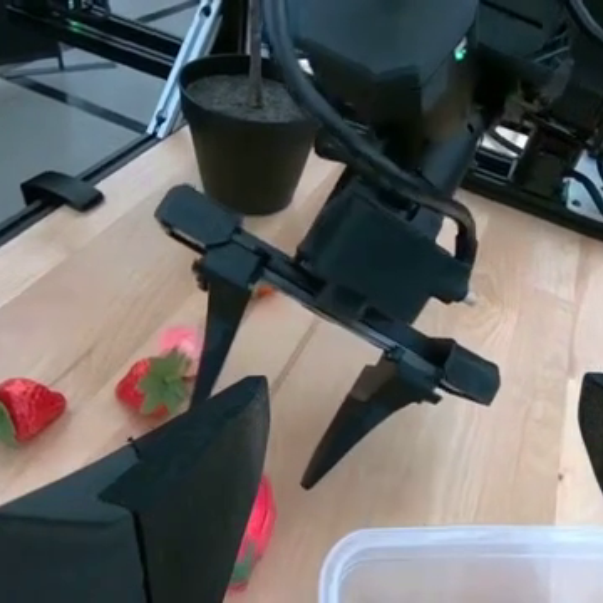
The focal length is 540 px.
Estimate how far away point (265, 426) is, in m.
0.102
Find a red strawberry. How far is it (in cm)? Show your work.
Location: (24, 404)
Opposite edges: (4, 380), (23, 441)
Span in the image = sqrt((23 - 4)^2 + (441 - 380)^2) = 64 px
True span: about 3.3 cm
Depth = focal length * true span / span in the image = 540 * 3.3 / 64 = 27.8 cm
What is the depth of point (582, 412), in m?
0.105
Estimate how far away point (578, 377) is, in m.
0.405
